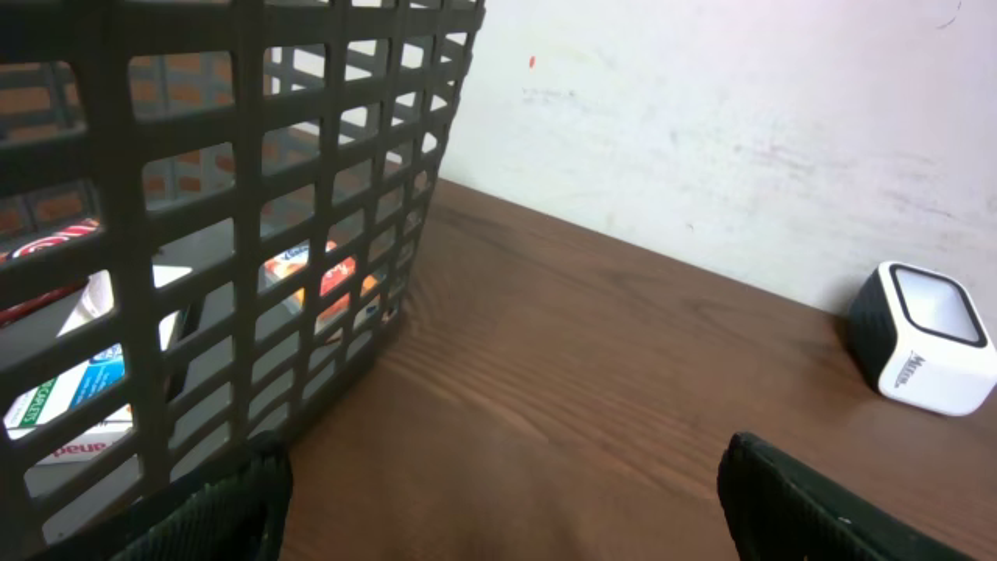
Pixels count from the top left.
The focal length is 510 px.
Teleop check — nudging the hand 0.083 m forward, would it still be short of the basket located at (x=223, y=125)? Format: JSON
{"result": false}
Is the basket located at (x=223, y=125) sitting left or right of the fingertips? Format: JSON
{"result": "left"}
